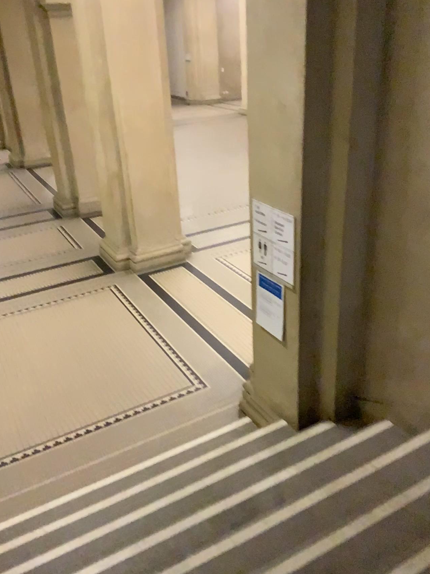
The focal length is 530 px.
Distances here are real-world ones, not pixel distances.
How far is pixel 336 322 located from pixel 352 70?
140cm

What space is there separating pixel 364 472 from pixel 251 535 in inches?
26.7

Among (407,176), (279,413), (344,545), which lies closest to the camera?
(344,545)

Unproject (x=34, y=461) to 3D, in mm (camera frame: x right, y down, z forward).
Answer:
(-1319, 1274, 3937)

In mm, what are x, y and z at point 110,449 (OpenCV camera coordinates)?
(-782, 1206, 4013)

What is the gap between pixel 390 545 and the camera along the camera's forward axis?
82.1 inches

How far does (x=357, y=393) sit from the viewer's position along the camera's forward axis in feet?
11.1

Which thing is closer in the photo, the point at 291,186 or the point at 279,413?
the point at 291,186

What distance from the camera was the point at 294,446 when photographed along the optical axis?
10.9 ft

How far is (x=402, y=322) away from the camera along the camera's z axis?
290 centimetres

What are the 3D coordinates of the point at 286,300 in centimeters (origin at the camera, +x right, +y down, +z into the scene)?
(44, 8, 323)

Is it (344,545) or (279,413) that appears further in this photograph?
(279,413)

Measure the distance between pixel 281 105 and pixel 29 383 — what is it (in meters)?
3.34

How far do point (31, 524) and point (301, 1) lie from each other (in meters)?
3.12

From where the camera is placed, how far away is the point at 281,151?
2915 millimetres

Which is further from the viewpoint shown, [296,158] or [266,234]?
[266,234]

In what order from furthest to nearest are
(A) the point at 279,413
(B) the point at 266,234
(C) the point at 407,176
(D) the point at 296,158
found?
(A) the point at 279,413 > (B) the point at 266,234 > (D) the point at 296,158 > (C) the point at 407,176

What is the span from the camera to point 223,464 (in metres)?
3.30

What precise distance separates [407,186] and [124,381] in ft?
10.0

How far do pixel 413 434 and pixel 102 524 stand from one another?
1.76m

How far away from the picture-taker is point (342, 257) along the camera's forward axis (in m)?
2.93

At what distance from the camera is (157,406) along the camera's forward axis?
174 inches

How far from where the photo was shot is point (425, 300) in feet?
8.88
